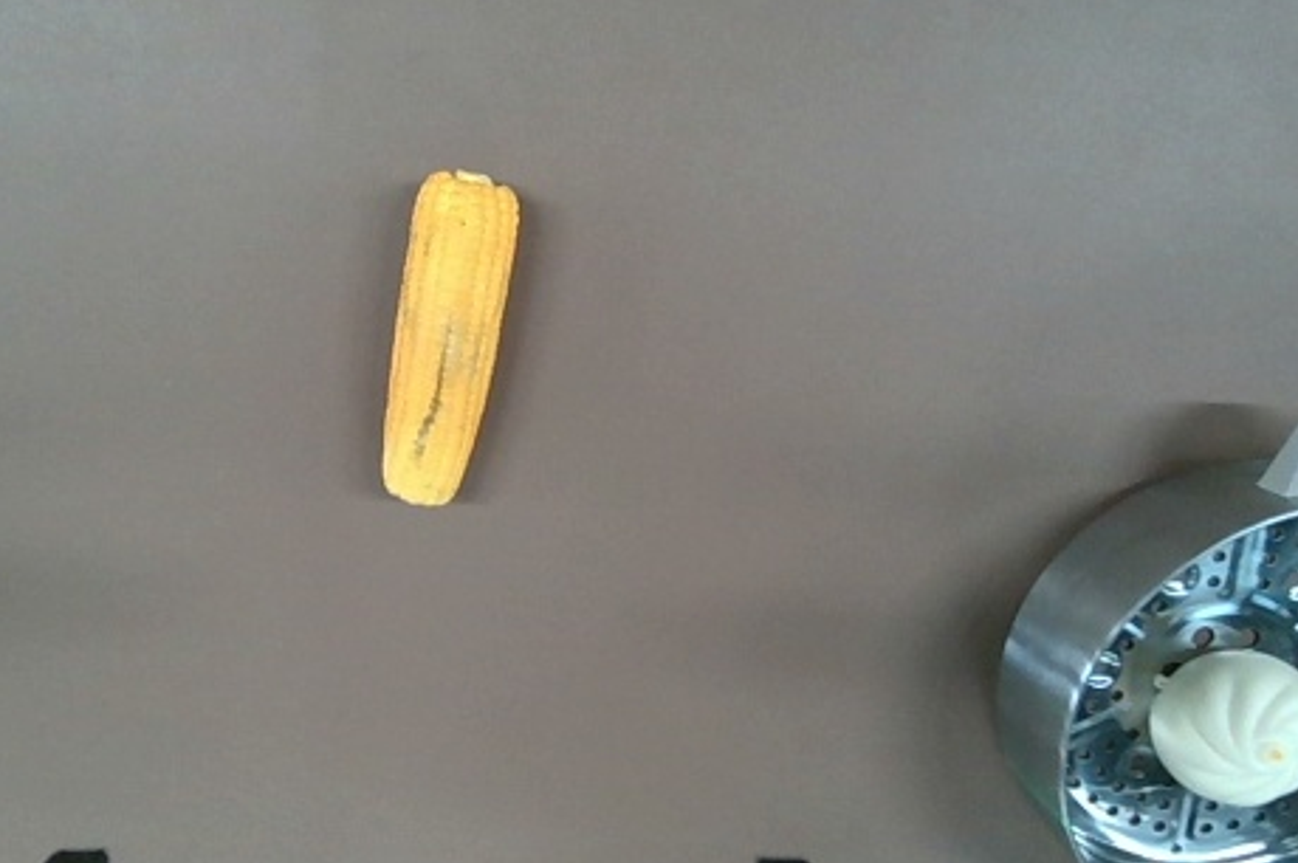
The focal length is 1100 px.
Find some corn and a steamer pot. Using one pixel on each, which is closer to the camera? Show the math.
Corn: at (452, 334), depth ≈ 49.2 cm
Steamer pot: at (1152, 861), depth ≈ 59.5 cm
Comparison: 49.2 < 59.5
Answer: corn
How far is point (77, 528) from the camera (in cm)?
56.7
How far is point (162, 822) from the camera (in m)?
0.614
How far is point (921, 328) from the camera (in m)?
0.528
